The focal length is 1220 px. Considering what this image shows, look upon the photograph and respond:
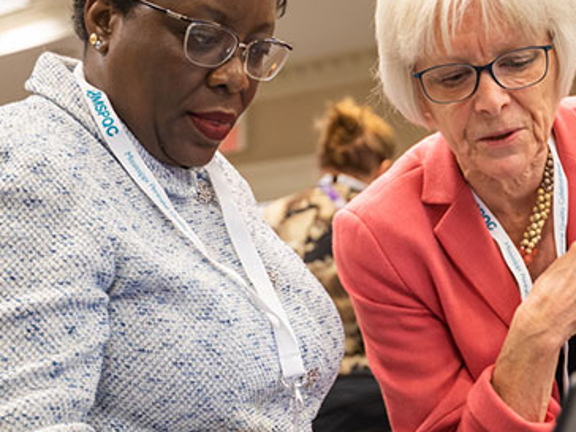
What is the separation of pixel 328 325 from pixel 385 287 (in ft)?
0.53

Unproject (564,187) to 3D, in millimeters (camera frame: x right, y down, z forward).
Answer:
(298, -32, 1304)

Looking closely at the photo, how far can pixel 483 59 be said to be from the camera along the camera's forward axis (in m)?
1.22

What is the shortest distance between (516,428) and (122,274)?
39cm

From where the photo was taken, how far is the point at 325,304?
1128 millimetres

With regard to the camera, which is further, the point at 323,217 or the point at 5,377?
the point at 323,217

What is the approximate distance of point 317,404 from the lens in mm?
1105

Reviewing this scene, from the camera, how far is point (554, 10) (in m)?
1.24

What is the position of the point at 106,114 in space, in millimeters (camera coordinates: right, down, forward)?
(-145, -81, 1016)

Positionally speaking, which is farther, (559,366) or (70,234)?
(559,366)

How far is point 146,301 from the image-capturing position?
941 mm

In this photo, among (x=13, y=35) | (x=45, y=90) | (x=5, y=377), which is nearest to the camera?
(x=5, y=377)

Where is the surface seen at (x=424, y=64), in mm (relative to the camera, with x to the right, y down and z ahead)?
(140, -155, 1253)

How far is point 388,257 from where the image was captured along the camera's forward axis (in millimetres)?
1259

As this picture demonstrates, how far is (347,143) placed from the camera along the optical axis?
324 centimetres

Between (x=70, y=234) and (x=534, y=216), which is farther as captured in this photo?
(x=534, y=216)

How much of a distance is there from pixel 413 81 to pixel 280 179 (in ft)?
24.7

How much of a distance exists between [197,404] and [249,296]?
0.11 meters

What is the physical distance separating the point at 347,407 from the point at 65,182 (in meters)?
1.49

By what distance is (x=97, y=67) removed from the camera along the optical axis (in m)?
1.06

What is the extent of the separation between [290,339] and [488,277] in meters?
0.32

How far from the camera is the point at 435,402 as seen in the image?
1.21 meters

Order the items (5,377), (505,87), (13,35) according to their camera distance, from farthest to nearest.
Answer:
(13,35) > (505,87) > (5,377)
